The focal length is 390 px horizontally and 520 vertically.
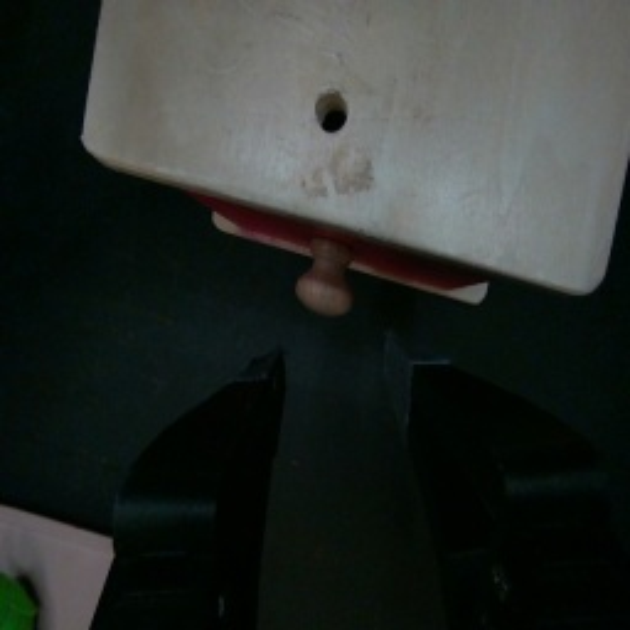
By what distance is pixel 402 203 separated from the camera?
0.331ft

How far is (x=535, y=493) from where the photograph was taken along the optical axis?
2.77 inches

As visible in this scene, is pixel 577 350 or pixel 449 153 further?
pixel 577 350

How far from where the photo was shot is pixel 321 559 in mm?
209

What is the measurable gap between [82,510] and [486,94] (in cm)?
26.1

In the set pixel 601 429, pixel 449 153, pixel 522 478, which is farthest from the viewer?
pixel 601 429

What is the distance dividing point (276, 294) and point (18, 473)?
18.4 cm

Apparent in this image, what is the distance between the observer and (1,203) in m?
0.242

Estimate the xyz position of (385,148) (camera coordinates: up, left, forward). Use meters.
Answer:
(0.032, -0.018, 0.101)

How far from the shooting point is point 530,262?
97 mm

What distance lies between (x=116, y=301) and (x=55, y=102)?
0.103 m

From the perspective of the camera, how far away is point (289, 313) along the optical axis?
0.213 metres

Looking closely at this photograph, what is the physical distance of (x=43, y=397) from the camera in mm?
235

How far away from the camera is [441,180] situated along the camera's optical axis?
0.328 ft

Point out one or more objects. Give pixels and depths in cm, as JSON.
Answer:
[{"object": "cream rectangular wooden box", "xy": [372, 124], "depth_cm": 10.2}, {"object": "small round knob-like drawer handle", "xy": [323, 289], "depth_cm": 14.8}]

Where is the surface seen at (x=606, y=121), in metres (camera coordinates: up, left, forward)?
(0.036, -0.073, 0.096)

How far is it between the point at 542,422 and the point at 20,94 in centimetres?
30.8

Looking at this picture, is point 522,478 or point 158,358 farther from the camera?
point 158,358
